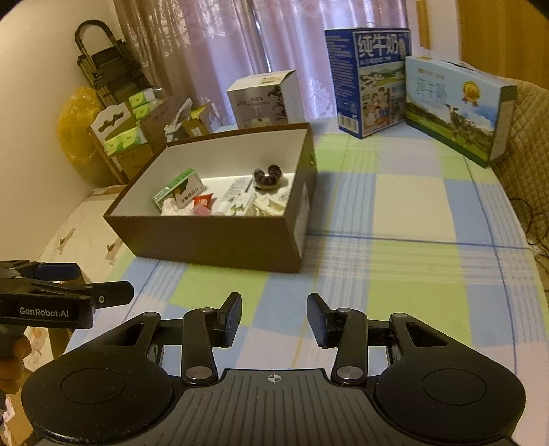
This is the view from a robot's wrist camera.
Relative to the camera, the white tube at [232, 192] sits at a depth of 521 mm.
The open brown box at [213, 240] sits 353 mm from the camera.
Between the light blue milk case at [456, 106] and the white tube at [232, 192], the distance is 551 mm.
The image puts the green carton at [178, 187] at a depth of 517 mm.
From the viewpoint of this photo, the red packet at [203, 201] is 503 mm away.
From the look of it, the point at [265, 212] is 436 mm from the camera.
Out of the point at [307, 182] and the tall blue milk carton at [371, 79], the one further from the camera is the tall blue milk carton at [371, 79].
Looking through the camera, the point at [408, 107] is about 569 mm away.
